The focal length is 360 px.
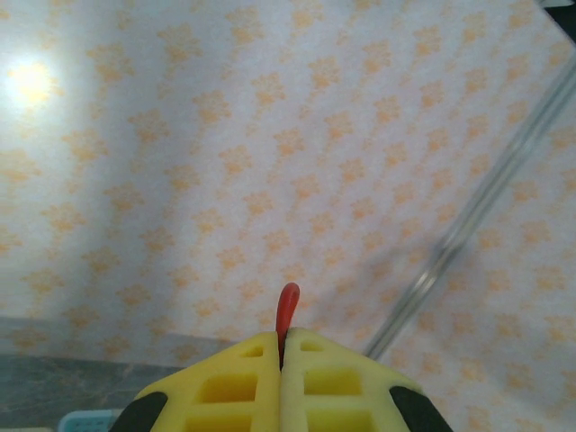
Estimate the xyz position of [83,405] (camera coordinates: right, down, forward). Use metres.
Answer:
(-0.338, 0.319, 0.592)

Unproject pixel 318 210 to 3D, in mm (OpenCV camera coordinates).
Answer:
(67, -13, 688)

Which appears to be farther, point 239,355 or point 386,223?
point 386,223

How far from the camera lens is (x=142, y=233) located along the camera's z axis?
0.593m

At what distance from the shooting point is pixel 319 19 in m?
0.522

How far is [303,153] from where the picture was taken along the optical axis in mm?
620

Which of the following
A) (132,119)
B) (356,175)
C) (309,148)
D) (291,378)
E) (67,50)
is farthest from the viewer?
(356,175)

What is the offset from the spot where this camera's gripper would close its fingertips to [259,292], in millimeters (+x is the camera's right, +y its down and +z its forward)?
(-51, 122, 646)

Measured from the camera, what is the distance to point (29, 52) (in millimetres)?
431

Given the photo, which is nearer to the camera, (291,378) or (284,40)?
(291,378)

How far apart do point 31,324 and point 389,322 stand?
0.783 meters

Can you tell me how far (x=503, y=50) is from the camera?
2.131 ft

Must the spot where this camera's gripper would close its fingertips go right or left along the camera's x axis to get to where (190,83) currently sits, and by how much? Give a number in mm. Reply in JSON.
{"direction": "left", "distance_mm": 135}

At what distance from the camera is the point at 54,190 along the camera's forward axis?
515 mm

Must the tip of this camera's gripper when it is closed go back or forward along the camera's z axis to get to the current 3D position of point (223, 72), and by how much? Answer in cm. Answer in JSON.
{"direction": "forward", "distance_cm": 42.1}

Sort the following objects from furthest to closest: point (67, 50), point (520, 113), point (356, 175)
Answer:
1. point (520, 113)
2. point (356, 175)
3. point (67, 50)

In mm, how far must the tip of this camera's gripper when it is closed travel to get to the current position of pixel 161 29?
494

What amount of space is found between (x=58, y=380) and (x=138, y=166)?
0.405 m

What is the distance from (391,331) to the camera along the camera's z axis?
91.0cm

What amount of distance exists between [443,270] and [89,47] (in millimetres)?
828

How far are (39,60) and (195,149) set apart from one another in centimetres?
22.3

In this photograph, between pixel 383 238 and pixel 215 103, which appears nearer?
pixel 215 103

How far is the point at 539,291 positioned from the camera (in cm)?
67.5

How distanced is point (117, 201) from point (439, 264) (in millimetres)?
713

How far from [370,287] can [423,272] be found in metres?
0.144

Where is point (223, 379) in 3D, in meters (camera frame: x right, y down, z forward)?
(-0.012, 0.033, 0.072)

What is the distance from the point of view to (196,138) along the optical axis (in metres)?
0.548
